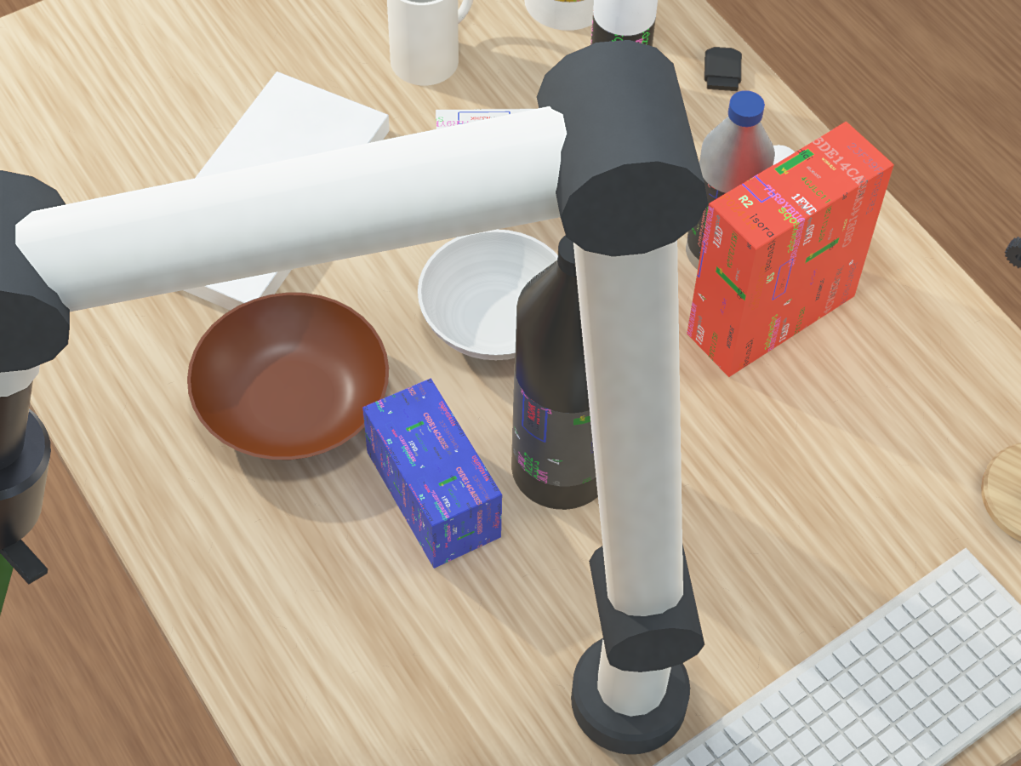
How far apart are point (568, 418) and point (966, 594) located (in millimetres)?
369

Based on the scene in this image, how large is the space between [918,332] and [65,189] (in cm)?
81.9

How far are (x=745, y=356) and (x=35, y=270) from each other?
0.848m

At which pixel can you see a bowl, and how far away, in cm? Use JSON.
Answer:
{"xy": [287, 375], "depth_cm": 162.1}

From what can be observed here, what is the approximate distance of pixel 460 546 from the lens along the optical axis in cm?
151.3

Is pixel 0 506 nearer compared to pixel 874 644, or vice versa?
pixel 0 506

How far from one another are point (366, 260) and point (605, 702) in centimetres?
50.6

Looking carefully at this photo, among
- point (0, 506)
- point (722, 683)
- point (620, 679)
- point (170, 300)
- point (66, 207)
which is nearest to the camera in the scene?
point (66, 207)

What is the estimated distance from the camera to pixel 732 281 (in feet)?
5.035

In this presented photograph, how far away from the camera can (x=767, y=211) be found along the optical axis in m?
1.495

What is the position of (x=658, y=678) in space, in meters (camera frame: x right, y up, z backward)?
(0.112, -0.224, -1.368)

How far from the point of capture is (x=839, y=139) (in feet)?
5.052

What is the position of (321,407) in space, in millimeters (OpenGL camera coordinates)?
(-168, -22, -1603)

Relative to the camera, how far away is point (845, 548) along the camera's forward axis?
1.538 metres

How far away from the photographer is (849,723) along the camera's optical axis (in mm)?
1433

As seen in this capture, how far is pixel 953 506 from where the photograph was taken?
156.2 cm

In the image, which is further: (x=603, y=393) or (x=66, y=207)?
(x=603, y=393)

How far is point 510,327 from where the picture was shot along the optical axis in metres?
1.654
